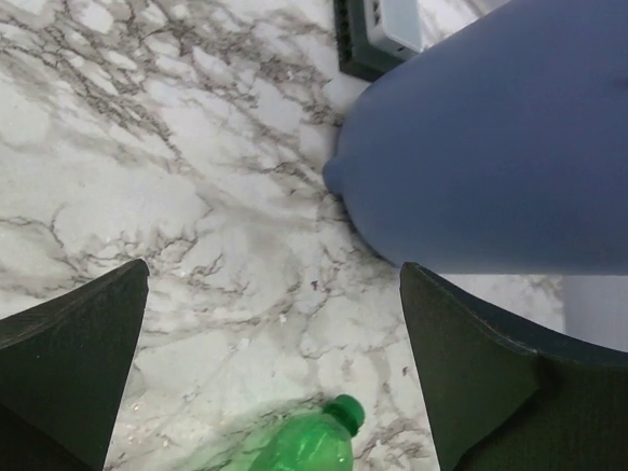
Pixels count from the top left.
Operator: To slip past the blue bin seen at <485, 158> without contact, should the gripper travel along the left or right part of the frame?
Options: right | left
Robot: left
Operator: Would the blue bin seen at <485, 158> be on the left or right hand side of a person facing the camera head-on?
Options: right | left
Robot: left
